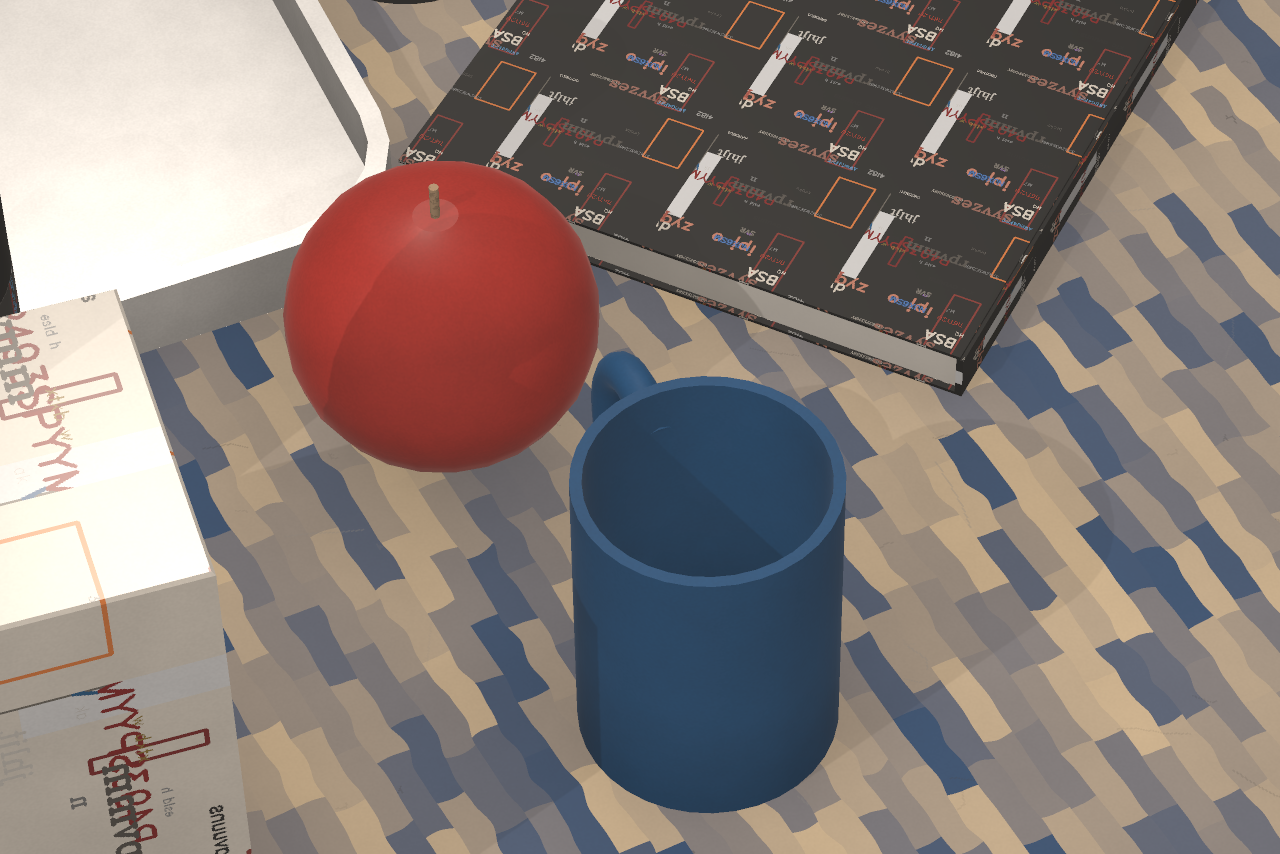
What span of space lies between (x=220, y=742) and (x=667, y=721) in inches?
5.23

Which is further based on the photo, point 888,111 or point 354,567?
point 888,111

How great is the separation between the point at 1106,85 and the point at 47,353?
14.81 inches

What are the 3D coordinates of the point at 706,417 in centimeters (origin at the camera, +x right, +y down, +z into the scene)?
(1.6, -0.2, 112.1)

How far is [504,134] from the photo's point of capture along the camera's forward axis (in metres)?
1.273

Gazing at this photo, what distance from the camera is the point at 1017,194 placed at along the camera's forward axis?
1255 mm

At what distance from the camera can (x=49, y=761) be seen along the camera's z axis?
101.0cm

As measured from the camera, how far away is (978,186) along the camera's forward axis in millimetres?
1258

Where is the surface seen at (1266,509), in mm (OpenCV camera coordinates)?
(163, 22, 1200)

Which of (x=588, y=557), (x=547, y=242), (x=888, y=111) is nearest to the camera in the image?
(x=588, y=557)

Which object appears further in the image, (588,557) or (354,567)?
(354,567)

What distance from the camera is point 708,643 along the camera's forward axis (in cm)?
108.7

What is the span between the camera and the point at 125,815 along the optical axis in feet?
3.389

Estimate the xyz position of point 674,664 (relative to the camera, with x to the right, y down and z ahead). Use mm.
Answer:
(8, 56, 1095)

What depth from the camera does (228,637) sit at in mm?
1176

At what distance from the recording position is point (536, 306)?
1.165 metres

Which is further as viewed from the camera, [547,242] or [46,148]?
[46,148]

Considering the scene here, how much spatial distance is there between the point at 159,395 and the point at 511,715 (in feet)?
0.476

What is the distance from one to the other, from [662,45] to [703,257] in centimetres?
8.3

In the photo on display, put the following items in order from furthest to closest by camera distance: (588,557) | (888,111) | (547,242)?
(888,111) > (547,242) > (588,557)

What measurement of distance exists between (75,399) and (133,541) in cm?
4.4

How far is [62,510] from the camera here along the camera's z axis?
3.261ft

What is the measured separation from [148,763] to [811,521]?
19.2cm
